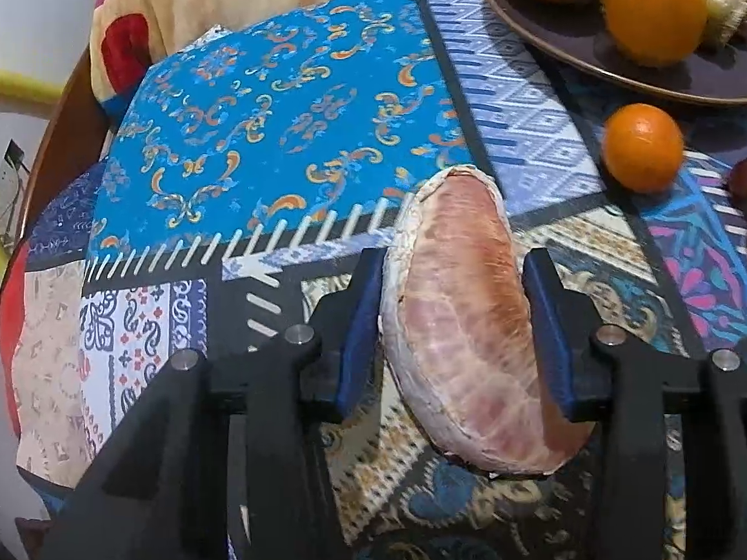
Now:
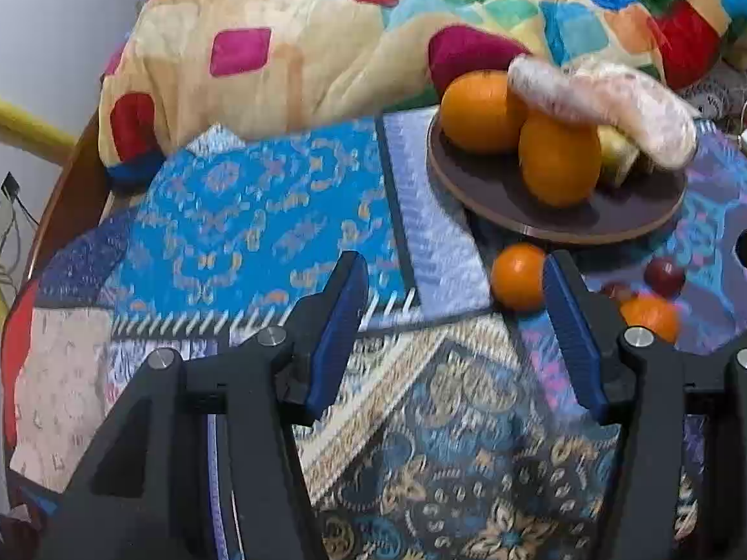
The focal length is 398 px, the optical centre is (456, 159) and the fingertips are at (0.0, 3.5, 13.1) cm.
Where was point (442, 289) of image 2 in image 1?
[530, 171]
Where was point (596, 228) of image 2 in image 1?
[712, 91]
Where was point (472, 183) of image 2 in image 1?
[550, 35]
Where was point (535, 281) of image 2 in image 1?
[671, 147]
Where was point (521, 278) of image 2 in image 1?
[651, 145]
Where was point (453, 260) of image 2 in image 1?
[540, 132]
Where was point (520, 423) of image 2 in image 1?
[665, 359]
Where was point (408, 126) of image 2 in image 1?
out of view
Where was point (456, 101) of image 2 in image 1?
out of view
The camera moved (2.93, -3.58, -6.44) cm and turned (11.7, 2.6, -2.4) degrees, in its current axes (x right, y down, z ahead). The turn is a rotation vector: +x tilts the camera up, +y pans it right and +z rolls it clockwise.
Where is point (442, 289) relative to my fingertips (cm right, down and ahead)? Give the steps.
Same point in image 1: (530, 171)
Lens distortion: small
With the camera's turn undone = (530, 171) rotated by (-11.7, -2.6, 2.4) degrees = (511, 256)
Disparity in x = 511 − 442 = 69 px
Pixels from centre = 511 − 456 = 55 px
Depth = (focal length × move right − pixels from centre × move ahead) / disparity = (398 × 2.93 − 55 × (-6.44)) / 69 = (1166.14 − (-354.2)) / 69 = 1520.34 / 69 = 22.0 cm
Right of the camera ≈ -0.8 cm
Down from the camera ≈ 7.5 cm
From the fingertips = (right, down, depth) − fingertips = (-0.8, 7.5, 22.0) − (0.0, 3.5, 13.1) = (-0.8, 4.0, 8.9) cm
Between the fingers? no
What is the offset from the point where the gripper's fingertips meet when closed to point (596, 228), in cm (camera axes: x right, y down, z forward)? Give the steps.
Same point in image 1: (712, 91)
Lens distortion: too large to triangulate
Depth ≈ 23.0 cm
Right of the camera ≈ 8.5 cm
Down from the camera ≈ 4.2 cm
From the fingertips = (right, down, depth) − fingertips = (8.5, 4.2, 23.0) − (0.0, 3.5, 13.1) = (8.5, 0.7, 9.9) cm
Between the fingers? no
